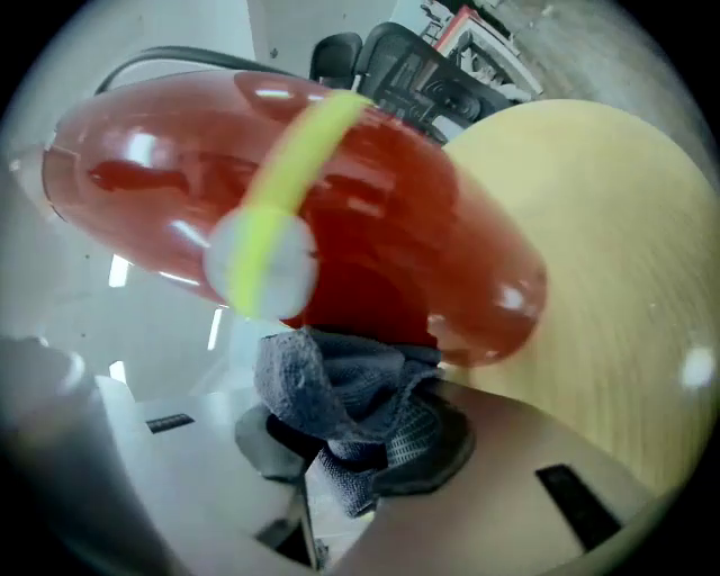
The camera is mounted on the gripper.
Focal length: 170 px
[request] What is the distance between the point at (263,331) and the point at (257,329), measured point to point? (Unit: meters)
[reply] 0.24
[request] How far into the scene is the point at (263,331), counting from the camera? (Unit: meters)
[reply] 4.94
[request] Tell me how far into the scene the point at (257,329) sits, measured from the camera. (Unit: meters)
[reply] 4.91
